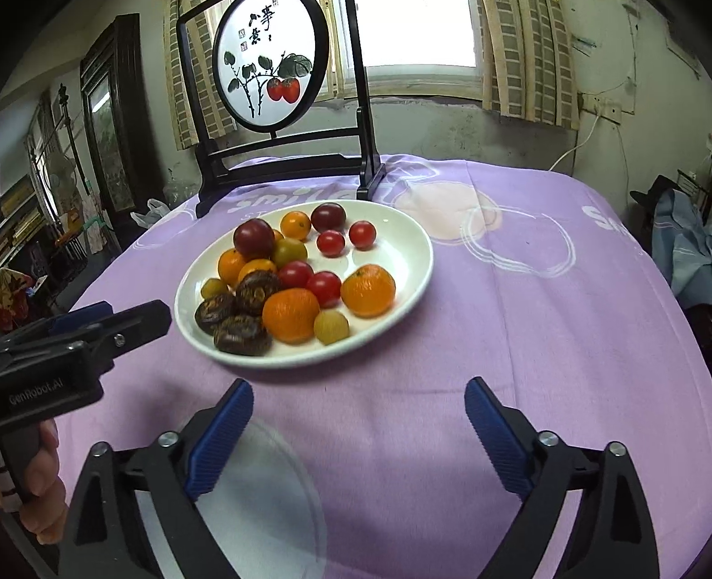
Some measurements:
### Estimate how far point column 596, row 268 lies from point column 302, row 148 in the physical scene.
113.2 cm

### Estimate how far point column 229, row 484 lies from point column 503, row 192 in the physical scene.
48.2 cm

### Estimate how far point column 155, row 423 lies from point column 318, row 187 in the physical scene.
43.8 cm

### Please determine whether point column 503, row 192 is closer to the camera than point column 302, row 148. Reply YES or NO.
YES

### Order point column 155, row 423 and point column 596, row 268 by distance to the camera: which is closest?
point column 155, row 423

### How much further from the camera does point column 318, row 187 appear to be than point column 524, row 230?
18.0 cm

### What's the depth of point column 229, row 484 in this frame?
13.7 cm

